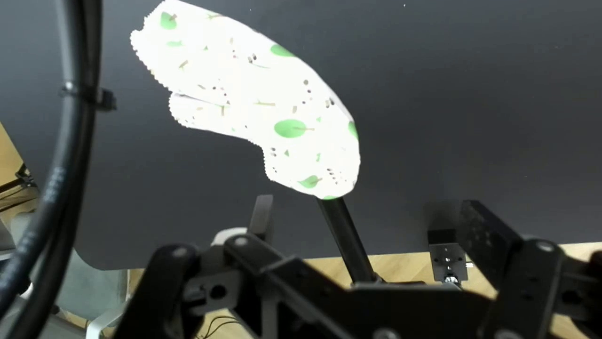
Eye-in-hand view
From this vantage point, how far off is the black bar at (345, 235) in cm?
26.9 cm.
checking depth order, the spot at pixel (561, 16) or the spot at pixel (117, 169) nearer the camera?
The spot at pixel (561, 16).
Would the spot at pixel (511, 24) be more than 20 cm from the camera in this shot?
Yep.
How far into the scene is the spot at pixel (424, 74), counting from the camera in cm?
41.9 cm.
